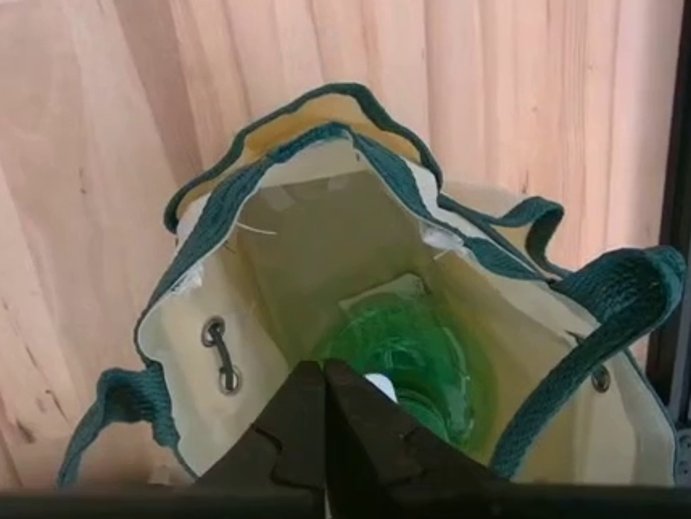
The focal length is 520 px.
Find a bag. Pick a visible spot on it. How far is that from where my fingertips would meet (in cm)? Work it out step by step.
Where the fingertips would meet: pixel (322, 383), depth ≈ 10.9 cm
Bag: pixel (324, 220), depth ≈ 26.8 cm
Forward = object depth - fingertip depth = 26.8 - 10.9 = 15.9 cm
Right of the fingertips ≈ 1.7 cm
Down from the fingertips ≈ -5.6 cm
Total distance = √(forward² + right² + down²) = √(15.9² + 1.7² + (-5.6)²) = 16.9 cm
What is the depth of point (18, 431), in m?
0.29
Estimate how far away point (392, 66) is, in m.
0.25
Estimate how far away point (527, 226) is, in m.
0.17
